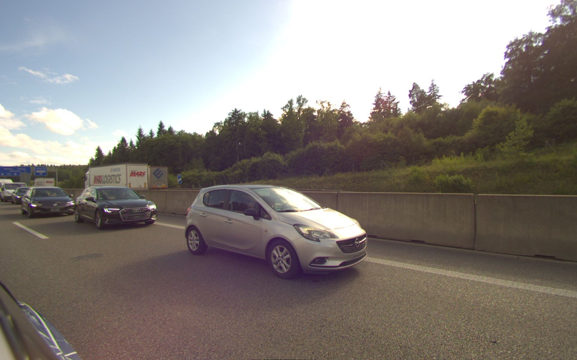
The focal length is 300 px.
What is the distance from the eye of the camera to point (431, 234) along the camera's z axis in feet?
23.0

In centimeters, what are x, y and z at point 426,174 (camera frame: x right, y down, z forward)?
(1329, -42, 2802)

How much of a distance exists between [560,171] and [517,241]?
23024 millimetres

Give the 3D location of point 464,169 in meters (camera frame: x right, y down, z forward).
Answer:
(16.25, -0.82, 27.00)

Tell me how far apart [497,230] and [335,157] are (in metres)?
36.4

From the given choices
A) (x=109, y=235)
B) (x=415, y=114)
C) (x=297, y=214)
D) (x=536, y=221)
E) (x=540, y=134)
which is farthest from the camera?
(x=415, y=114)

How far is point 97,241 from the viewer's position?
8.25m

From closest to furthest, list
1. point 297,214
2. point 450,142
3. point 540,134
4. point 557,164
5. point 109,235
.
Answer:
point 297,214 → point 109,235 → point 557,164 → point 540,134 → point 450,142

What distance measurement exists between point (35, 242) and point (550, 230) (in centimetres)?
1209

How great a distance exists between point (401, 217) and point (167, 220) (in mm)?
9769

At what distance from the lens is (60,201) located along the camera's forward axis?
14734 mm

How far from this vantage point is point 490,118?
115ft

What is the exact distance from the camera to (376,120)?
6943 centimetres

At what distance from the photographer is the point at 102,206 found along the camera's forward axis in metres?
10.2

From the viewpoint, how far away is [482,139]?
108ft

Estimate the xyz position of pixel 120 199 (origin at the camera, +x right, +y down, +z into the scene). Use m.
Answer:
(-6.65, 0.82, 12.19)

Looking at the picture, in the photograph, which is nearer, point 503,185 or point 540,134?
point 503,185

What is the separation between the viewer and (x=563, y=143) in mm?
27808

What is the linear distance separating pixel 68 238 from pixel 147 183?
92.2 ft

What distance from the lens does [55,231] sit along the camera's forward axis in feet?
33.3

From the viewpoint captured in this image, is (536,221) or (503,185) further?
(503,185)

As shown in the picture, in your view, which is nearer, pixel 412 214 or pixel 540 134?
pixel 412 214

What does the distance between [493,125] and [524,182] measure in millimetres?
12469
